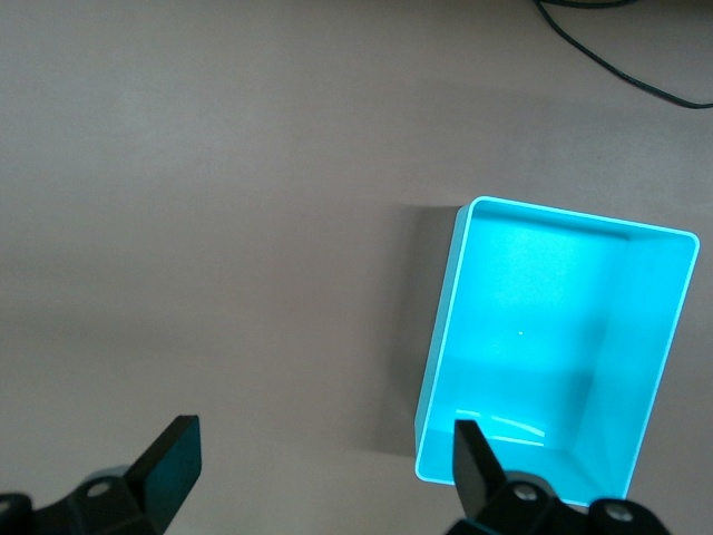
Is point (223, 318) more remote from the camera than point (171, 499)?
yes

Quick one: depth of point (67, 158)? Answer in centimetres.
53.2 centimeters

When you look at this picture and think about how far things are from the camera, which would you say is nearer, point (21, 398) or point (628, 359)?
point (628, 359)

